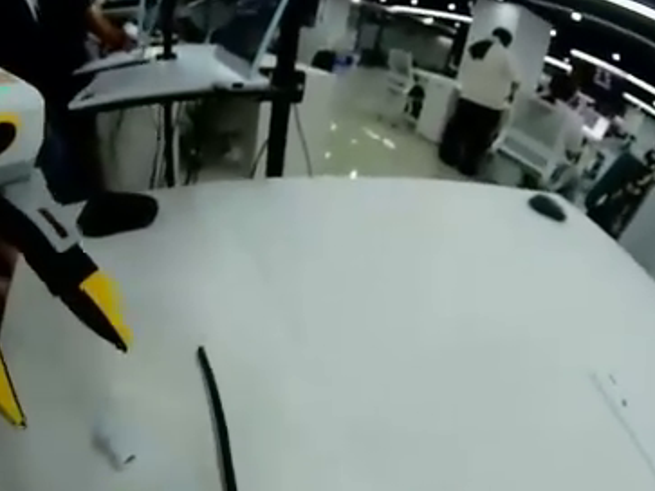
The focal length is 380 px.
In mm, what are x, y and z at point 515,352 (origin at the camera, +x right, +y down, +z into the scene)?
(200, 101, 356)

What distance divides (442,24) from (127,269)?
596.8cm

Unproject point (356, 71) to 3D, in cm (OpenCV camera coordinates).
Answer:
(46.5, -246.1, 498.1)

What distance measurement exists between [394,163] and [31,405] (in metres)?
3.225

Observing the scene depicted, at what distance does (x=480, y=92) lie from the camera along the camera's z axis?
9.676ft

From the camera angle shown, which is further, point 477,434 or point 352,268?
point 352,268

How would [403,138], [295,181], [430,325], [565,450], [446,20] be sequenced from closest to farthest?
[565,450] → [430,325] → [295,181] → [403,138] → [446,20]

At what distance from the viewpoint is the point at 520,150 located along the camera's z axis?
259.5cm

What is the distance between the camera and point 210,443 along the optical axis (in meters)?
0.215

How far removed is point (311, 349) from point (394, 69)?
485.3cm

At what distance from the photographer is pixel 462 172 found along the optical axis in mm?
3445

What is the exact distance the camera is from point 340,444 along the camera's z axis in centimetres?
23.5

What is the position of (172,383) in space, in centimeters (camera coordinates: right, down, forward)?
(-11.2, 9.8, 24.7)

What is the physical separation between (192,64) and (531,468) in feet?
2.529

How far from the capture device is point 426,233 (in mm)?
524

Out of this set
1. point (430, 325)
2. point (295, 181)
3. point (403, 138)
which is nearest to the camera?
point (430, 325)

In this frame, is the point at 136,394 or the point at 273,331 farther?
the point at 273,331

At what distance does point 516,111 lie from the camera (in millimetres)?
2557

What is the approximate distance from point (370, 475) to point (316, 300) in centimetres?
17.5

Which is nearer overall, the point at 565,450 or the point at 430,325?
the point at 565,450

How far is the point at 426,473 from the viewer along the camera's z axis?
22.6 centimetres

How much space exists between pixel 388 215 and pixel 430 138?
3763mm

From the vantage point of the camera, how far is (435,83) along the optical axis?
375.9 cm
